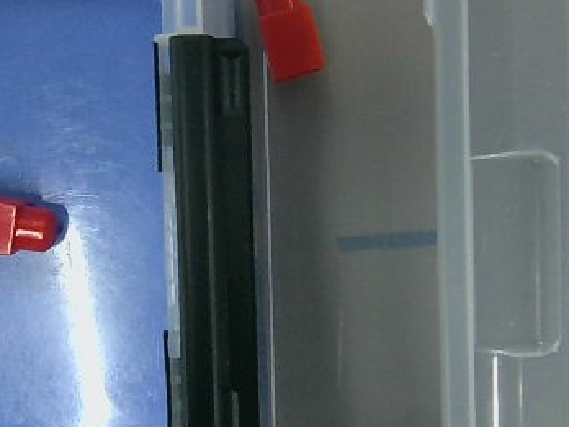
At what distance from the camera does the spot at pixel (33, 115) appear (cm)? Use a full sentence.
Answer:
The z-distance from the camera to the spot at pixel (33, 115) is 46 centimeters.
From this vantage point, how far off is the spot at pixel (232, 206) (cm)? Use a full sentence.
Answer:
In camera coordinates, the spot at pixel (232, 206) has a depth of 31 centimeters.
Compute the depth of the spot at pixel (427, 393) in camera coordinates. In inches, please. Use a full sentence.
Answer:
In this image, the depth of the spot at pixel (427, 393) is roughly 19 inches.
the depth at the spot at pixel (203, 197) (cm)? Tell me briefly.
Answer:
The depth of the spot at pixel (203, 197) is 30 centimeters.
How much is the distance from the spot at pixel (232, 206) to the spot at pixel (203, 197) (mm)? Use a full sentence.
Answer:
The segment joining the spot at pixel (232, 206) and the spot at pixel (203, 197) has a length of 14 millimeters.
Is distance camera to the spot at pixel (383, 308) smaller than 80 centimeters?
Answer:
Yes
